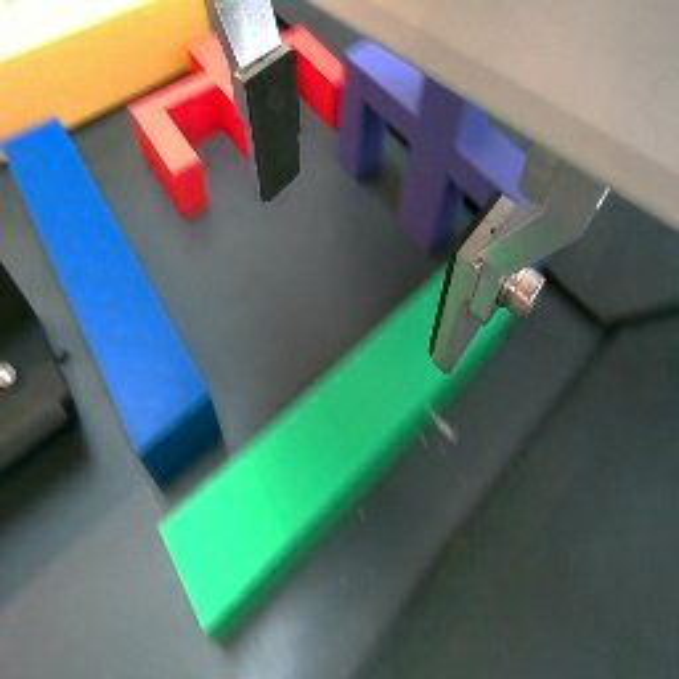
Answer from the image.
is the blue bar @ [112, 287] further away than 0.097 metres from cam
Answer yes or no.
Yes.
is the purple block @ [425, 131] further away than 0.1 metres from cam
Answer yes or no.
Yes.
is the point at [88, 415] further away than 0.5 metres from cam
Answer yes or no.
No.
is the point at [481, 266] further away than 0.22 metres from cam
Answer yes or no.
No.
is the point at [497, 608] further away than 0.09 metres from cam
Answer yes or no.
Yes.
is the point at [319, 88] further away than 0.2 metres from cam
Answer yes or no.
Yes.
